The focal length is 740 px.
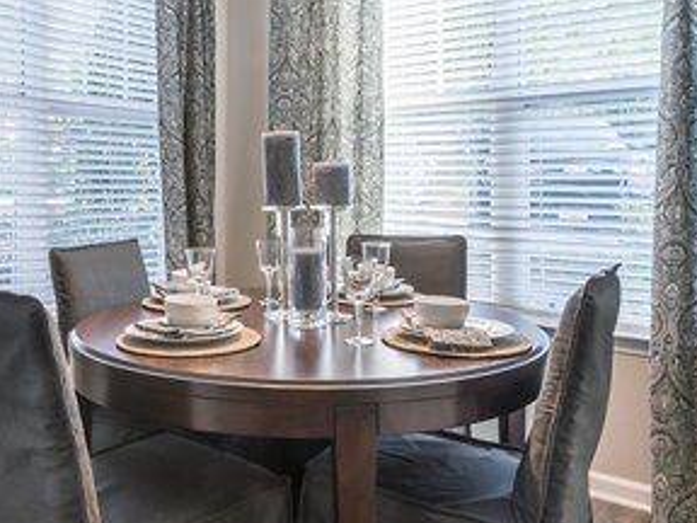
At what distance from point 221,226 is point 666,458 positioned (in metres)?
2.31

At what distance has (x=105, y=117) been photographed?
10.9 ft

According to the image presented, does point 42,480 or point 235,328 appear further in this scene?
point 235,328

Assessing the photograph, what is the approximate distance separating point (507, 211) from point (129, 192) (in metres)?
1.71

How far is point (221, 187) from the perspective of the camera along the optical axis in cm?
392

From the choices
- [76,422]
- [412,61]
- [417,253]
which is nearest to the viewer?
[76,422]

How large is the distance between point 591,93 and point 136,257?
6.02 ft

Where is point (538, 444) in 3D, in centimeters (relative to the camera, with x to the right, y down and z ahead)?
(34, 34, 145)

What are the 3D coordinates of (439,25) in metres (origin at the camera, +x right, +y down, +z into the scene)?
(0.38, -1.03, 3.35)

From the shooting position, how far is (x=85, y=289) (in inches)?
93.3

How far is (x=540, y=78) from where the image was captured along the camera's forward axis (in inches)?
123

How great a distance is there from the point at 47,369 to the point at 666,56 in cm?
227

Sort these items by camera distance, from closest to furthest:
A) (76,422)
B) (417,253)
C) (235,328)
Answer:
(76,422)
(235,328)
(417,253)

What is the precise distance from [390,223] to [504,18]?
3.23 ft

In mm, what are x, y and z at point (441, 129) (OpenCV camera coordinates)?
(391, -579, 3380)

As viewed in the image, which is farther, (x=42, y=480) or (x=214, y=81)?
(x=214, y=81)

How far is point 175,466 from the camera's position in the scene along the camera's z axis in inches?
65.6

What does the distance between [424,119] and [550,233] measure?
755 millimetres

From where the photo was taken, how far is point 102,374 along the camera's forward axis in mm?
1542

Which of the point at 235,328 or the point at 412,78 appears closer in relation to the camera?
the point at 235,328

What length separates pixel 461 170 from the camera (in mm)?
3340

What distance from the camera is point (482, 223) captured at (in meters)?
3.29

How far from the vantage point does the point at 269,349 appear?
168 centimetres
